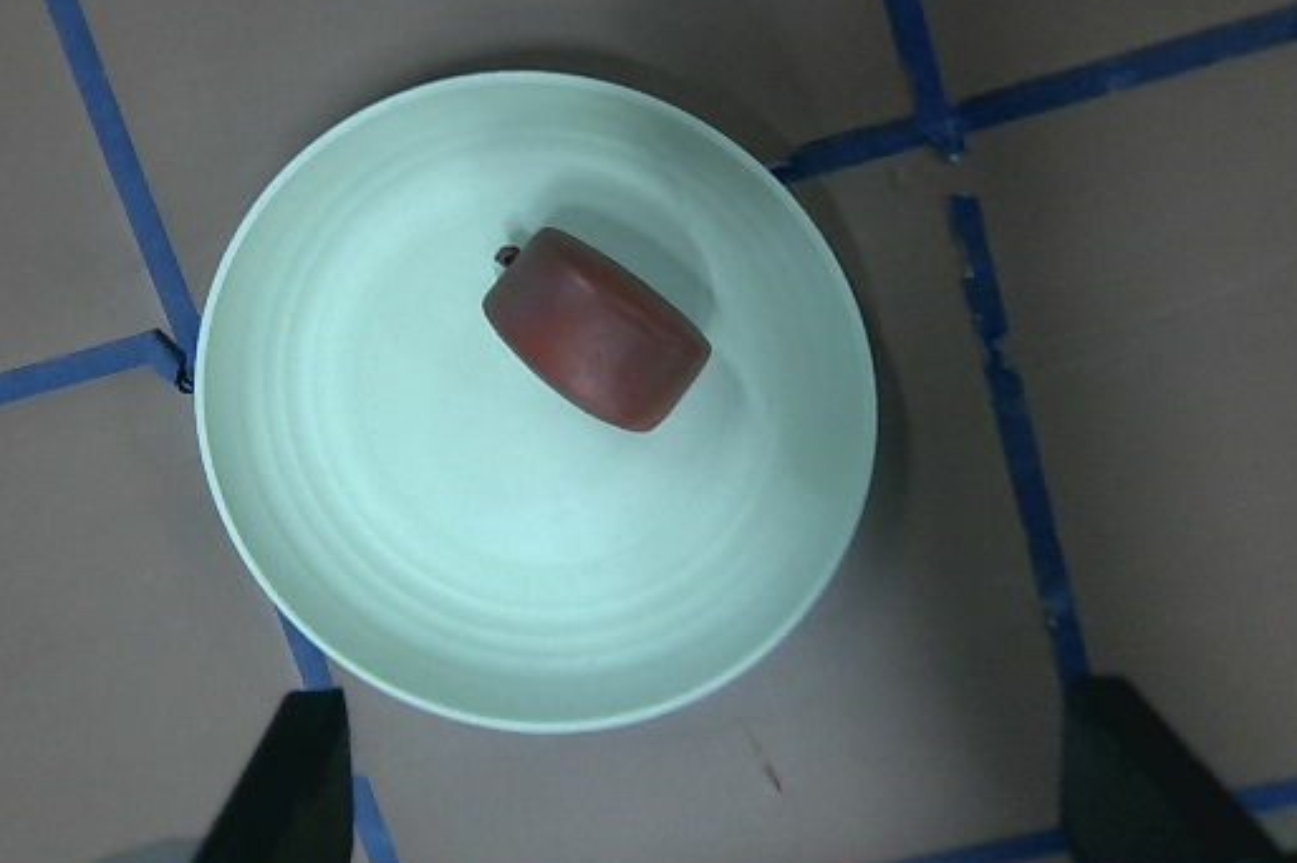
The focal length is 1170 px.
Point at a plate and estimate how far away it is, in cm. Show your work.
Location: (508, 558)
Endpoints: (228, 248), (842, 555)
Size in the image = √((842 - 228)² + (555 - 248)²) = 686 px
Actual size ≈ 20.0 cm
Distance from the camera = focal length × actual size / size in the image = 1170 × 20.0 / 686 = 34.1 cm
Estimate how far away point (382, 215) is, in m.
0.353
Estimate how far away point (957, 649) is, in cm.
37.9
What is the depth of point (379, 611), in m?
0.372
